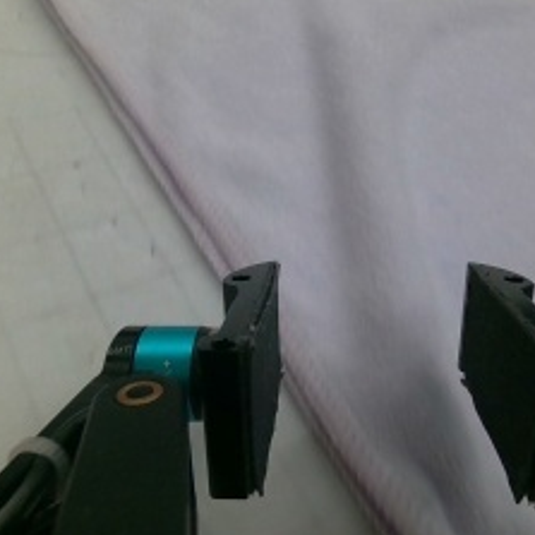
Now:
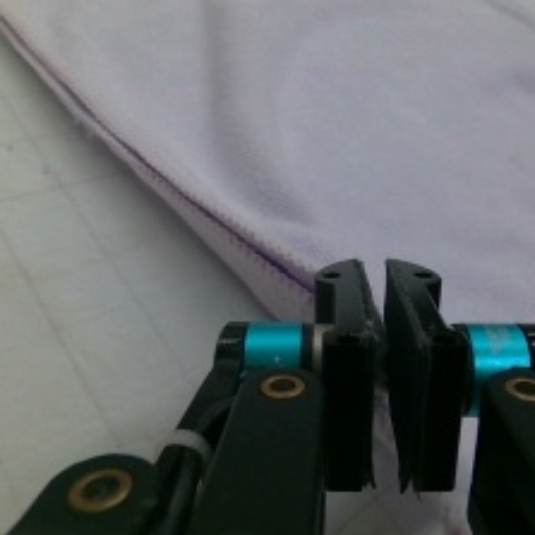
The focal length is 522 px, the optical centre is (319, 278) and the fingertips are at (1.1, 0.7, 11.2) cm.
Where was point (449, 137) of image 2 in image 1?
out of view
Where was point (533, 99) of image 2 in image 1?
out of view
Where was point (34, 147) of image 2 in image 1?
[139, 220]
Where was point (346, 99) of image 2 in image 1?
[472, 143]
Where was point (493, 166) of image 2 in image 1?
out of view
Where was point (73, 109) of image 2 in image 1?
[160, 178]
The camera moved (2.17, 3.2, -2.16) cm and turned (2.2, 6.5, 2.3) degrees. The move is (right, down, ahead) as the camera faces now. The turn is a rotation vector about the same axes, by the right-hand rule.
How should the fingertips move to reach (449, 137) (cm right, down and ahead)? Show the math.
Match in image 1: out of view, so can't triangulate
Depth by eye ≈ 23.6 cm
Right of the camera = (x - centre x) × depth / focal length = (449 - 319) × 23.6 / 522 = 5.9 cm
Down from the camera = (y - centre y) × depth / focal length = (137 - 278) × 23.6 / 522 = -6.4 cm
From the fingertips = (right, down, depth) - fingertips = (5.9, -6.4, 23.6) - (1.1, 0.7, 11.2) = (4.8, -7.1, 12.4) cm
Would the fingertips close on that exact spot? no
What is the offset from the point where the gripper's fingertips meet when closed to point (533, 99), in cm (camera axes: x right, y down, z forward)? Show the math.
Match in image 1: out of view, so can't triangulate
Depth by eye ≈ 29.8 cm
Right of the camera = (x - centre x) × depth / focal length = (533 - 319) × 29.8 / 522 = 12.2 cm
Down from the camera = (y - centre y) × depth / focal length = (99 - 278) × 29.8 / 522 = -10.2 cm
From the fingertips = (right, down, depth) - fingertips = (12.2, -10.2, 29.8) - (1.1, 0.7, 11.2) = (11.1, -10.9, 18.6) cm
Would the fingertips close on that exact spot? no
